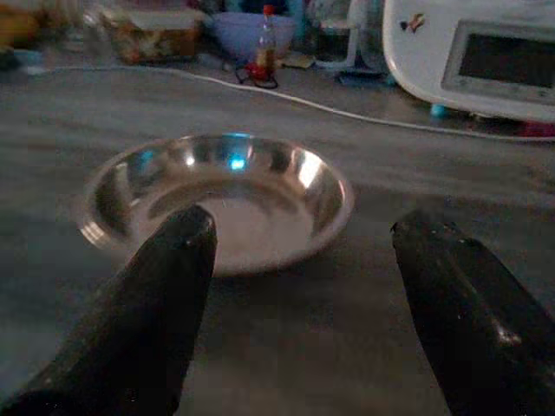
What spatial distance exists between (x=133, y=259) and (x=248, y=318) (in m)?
0.083

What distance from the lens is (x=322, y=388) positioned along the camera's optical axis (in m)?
0.123

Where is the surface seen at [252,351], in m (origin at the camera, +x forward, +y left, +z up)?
(0.133, 0.010, -0.056)

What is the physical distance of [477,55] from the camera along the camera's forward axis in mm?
373

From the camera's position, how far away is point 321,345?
13.7cm

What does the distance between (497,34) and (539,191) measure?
7.91 inches

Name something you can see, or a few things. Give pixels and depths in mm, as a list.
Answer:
- bowl (217, 194): 226 mm

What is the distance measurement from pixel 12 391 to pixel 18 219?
0.366ft

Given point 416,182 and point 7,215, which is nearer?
point 7,215

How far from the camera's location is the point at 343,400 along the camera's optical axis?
11.9cm

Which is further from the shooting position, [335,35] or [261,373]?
[335,35]

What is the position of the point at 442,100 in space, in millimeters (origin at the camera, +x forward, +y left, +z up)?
(380, -179, 113)

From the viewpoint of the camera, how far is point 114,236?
0.154m

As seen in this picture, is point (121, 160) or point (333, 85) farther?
point (333, 85)

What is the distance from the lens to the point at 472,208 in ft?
0.785

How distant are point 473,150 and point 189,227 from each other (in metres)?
0.323

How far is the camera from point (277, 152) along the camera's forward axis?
235mm

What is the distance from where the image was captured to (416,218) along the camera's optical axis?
0.285 ft
